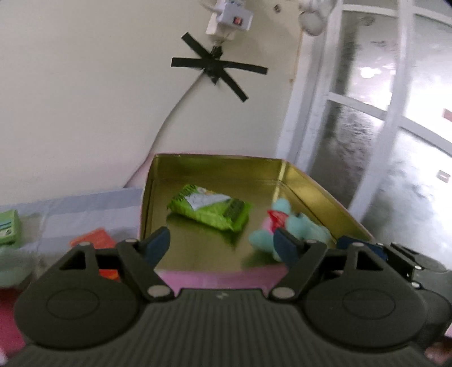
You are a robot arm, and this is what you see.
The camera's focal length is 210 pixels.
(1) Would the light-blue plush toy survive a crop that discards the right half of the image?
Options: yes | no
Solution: no
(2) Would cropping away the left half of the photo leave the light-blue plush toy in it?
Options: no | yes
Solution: yes
